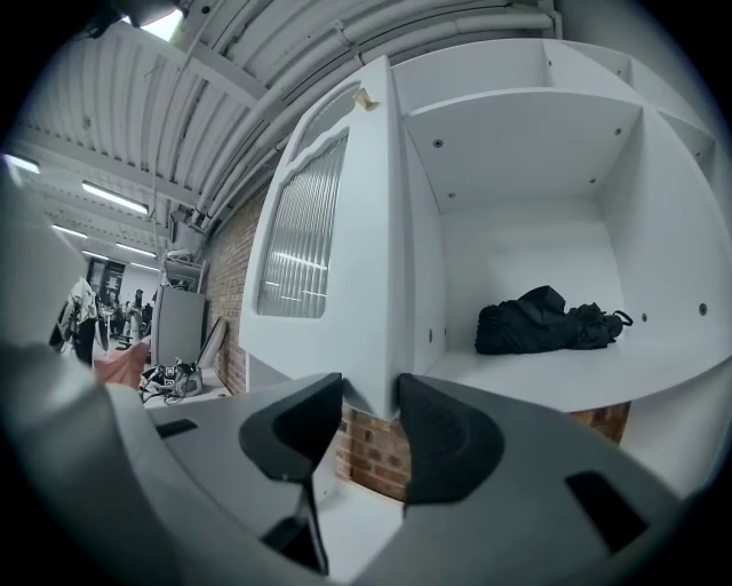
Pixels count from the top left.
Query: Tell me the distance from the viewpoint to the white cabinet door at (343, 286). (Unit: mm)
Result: 121
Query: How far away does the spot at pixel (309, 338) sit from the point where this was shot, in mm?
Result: 133
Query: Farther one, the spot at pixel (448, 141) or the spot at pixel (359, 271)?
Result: spot at pixel (448, 141)
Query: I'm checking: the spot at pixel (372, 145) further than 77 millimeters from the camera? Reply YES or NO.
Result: YES
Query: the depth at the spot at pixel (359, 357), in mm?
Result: 108
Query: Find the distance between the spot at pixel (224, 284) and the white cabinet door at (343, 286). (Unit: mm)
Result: 1802
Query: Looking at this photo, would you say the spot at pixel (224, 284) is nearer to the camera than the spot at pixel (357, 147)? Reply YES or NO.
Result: NO
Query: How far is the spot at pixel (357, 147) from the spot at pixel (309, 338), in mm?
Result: 180
